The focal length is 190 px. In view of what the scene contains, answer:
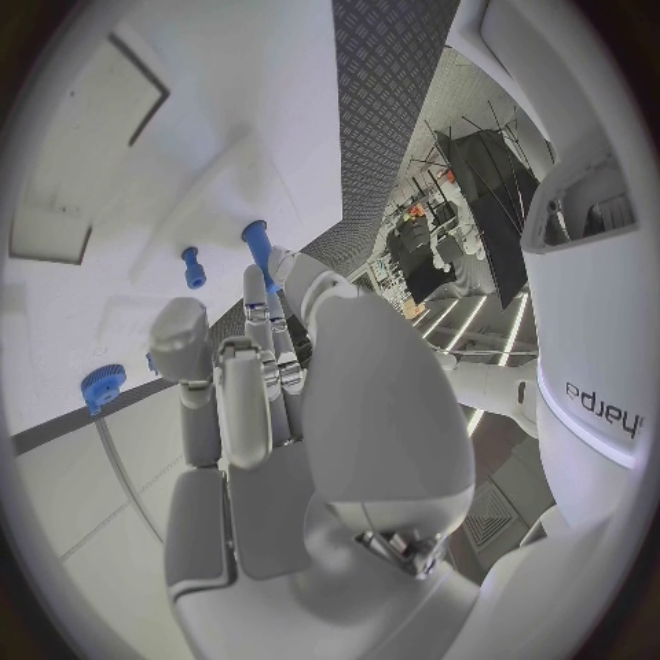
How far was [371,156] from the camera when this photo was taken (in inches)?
5.29

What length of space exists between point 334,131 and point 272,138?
0.043 m

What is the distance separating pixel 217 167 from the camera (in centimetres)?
6.9

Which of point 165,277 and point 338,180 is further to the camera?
point 338,180

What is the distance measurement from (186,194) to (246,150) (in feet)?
0.116

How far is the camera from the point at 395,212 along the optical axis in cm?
159.8

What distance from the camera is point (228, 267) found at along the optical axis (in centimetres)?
15.2

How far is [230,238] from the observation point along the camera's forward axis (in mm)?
122

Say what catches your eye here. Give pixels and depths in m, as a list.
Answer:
- short blue peg (191, 266): 0.096 m

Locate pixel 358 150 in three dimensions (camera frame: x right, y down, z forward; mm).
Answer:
(28, -116, 122)

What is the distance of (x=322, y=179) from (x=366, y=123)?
0.163 ft

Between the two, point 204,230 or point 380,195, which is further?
point 380,195

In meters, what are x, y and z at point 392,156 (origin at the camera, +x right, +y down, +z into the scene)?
(0.068, -0.136, 0.145)

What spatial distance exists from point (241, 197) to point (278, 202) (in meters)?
0.035

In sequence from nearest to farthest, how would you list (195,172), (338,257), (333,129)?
(195,172)
(333,129)
(338,257)

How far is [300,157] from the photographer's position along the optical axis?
0.328ft

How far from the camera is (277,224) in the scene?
0.148 metres

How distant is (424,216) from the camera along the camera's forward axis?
1.346 meters
